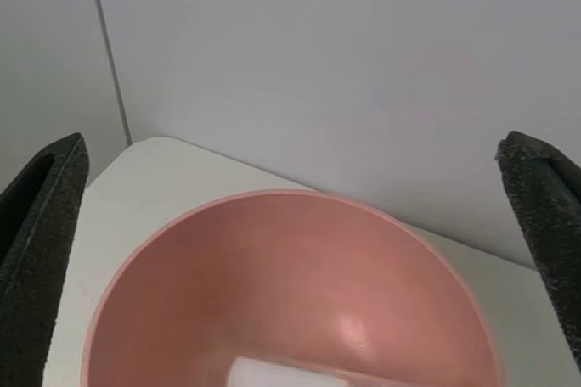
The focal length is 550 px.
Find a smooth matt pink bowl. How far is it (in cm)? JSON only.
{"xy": [287, 275], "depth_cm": 27.1}
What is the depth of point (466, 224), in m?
0.32
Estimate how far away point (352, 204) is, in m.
0.25
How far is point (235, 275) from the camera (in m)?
0.27
